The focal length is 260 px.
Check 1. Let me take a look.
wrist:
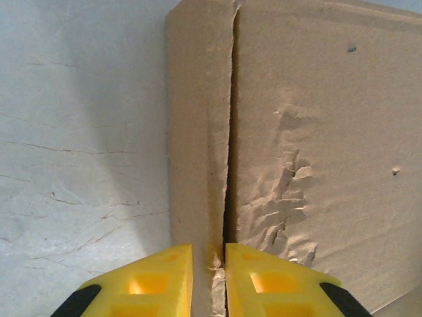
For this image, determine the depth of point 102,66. Approx. 107 millimeters
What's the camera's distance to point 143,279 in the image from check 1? Approx. 71 millimeters
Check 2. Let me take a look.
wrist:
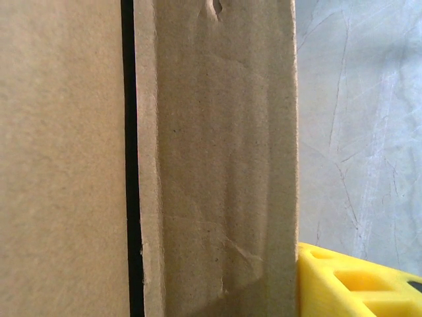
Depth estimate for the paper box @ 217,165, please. Approx. 74 millimeters
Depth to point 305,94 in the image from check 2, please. Approx. 226 millimeters
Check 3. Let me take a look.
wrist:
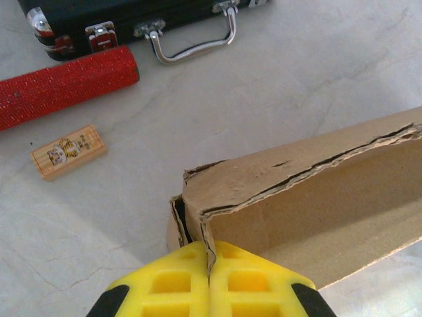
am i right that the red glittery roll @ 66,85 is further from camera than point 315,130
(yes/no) No
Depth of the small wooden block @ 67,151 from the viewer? Approx. 235 millimeters
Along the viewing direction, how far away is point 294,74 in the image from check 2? Approx. 72 millimeters
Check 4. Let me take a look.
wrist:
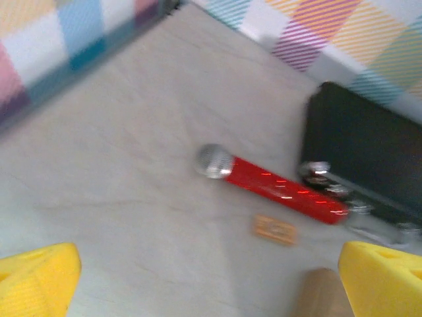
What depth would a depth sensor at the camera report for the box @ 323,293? Approx. 309 millimeters
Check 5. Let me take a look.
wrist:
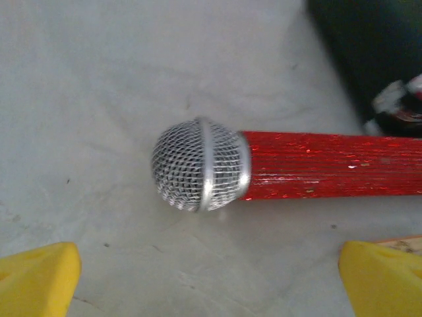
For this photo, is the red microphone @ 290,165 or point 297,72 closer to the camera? The red microphone @ 290,165
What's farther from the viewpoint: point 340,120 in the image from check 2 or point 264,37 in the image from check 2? Point 340,120 in the image from check 2
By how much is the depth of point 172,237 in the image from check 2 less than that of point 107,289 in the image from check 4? 215 millimeters
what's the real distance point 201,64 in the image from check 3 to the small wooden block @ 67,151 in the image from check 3 Approx. 172 millimeters
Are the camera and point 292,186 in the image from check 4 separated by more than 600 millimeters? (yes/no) No
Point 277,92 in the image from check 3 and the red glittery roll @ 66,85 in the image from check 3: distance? Approx. 226 millimeters
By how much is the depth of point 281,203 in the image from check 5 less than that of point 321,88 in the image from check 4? 294 millimeters
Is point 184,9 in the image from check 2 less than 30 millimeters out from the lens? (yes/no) No
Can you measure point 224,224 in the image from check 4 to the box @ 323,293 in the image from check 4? Approx. 145 millimeters
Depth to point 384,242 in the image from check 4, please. Approx. 409 millimeters
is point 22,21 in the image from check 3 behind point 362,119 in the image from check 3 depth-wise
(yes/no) No
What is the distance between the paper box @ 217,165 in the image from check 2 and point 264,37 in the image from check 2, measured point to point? Approx. 38 millimeters
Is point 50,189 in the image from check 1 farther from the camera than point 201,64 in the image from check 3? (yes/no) No
